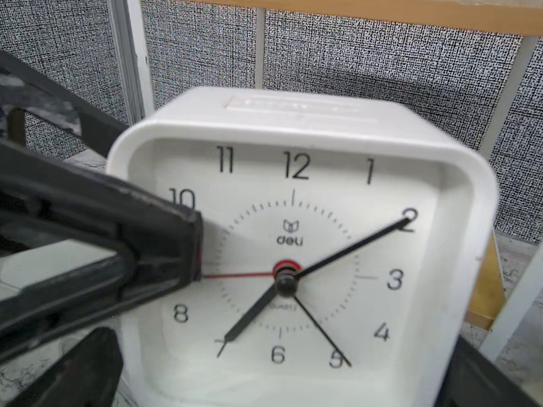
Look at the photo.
The lateral and vertical move bringing the gripper in line with the small white square clock at <296, 263> is 0.6 centimeters right and 2.9 centimeters up.
